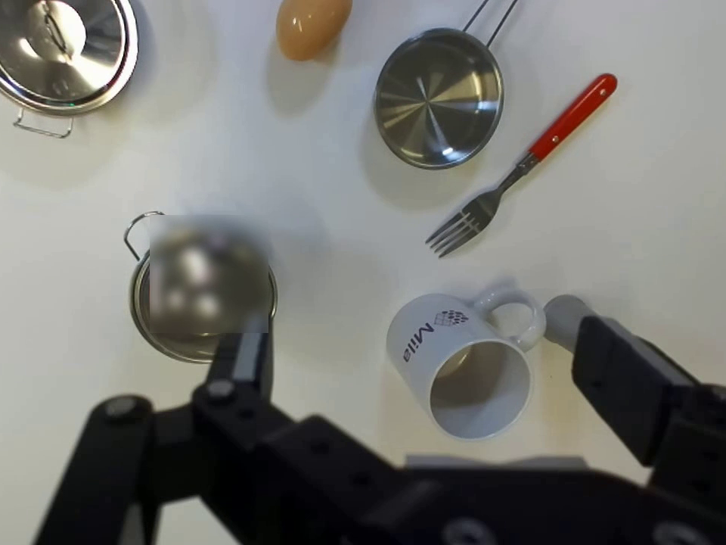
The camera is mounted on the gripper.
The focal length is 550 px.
> is the spot at pixel <519, 266> behind the spot at pixel <132, 66> depth-wise
Yep
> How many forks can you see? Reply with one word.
One
> From where this photo was taken, how far away is the spot at pixel <464, 241>?
The spot at pixel <464, 241> is at a depth of 458 mm.
> Measure the straight-line distance from the pot near <178, 345> to the spot at pixel <464, 241>.
The segment joining the pot near <178, 345> and the spot at pixel <464, 241> has a length of 239 mm.
> Give me the depth of the pot near <178, 345>.
In this image, the depth of the pot near <178, 345> is roughly 354 mm.
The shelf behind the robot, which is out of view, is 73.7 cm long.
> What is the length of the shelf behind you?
73.7 cm
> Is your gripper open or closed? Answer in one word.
Open
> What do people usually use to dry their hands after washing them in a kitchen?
A towel
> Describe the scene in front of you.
I'm looking at a white surface with metal cookware, a brown egg, a red-handled fork and a white mug lying on its side with 'Mila' printed on it. Part of the metal item on the left is blurred out. My black gripper reaches in from the bottom of the view.
